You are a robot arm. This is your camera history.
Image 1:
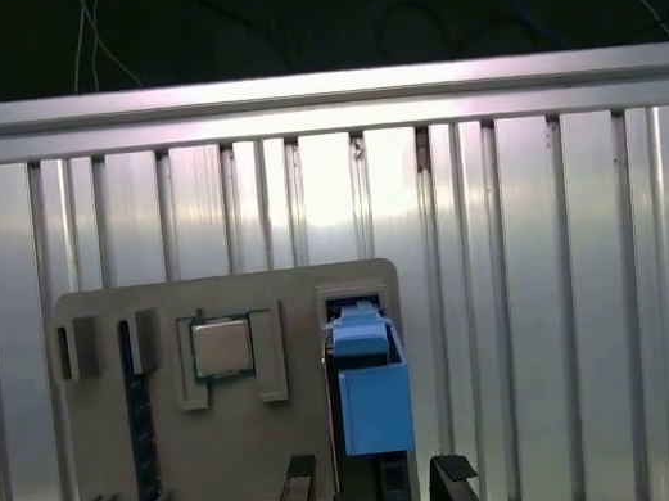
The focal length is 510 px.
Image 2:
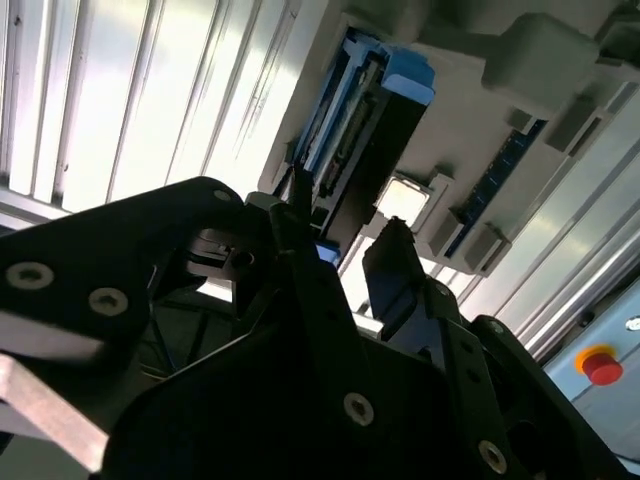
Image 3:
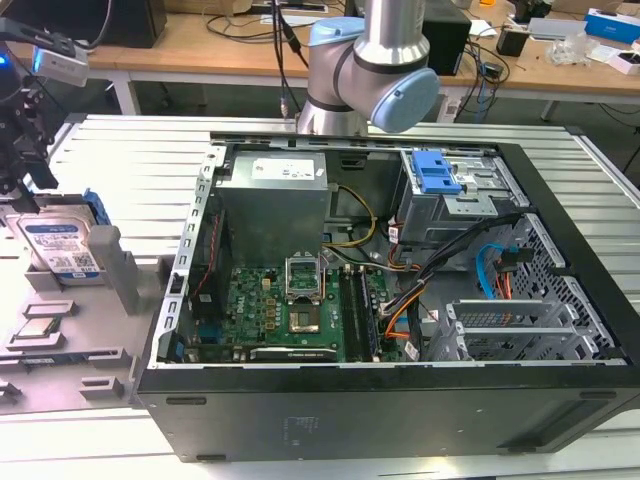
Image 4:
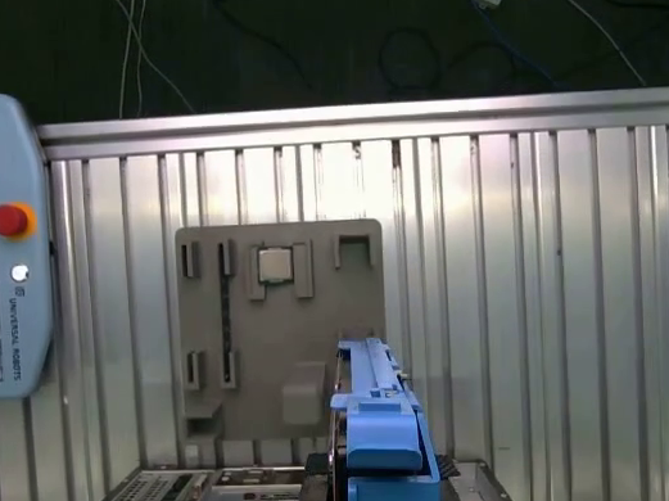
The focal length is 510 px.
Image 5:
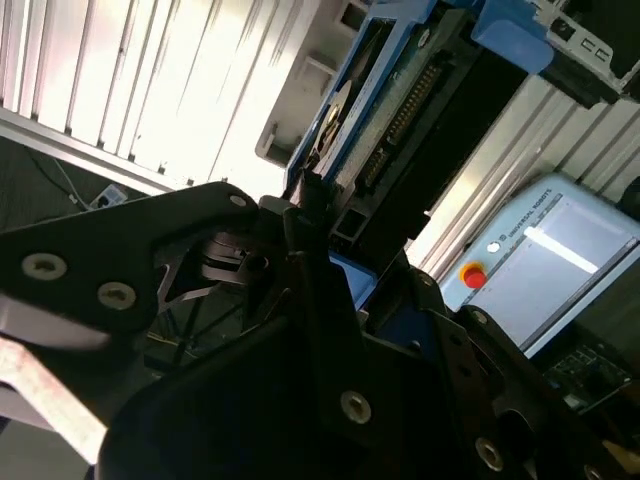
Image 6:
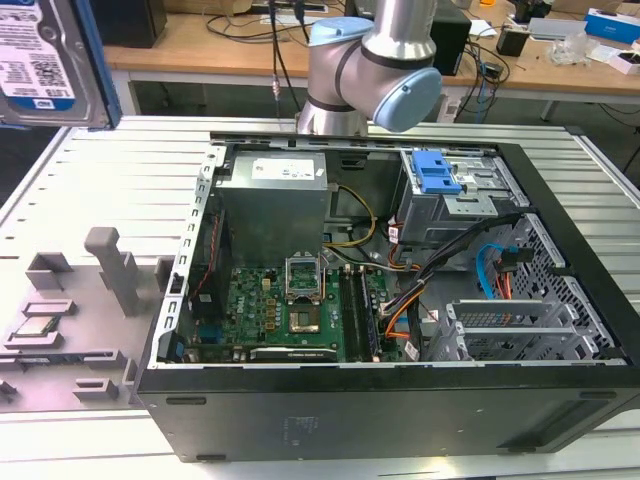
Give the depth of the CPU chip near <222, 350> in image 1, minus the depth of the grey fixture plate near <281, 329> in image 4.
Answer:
-0.219 m
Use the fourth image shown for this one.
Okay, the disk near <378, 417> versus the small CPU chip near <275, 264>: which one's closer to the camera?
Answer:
the disk
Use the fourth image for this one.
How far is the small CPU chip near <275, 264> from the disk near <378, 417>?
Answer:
0.384 m
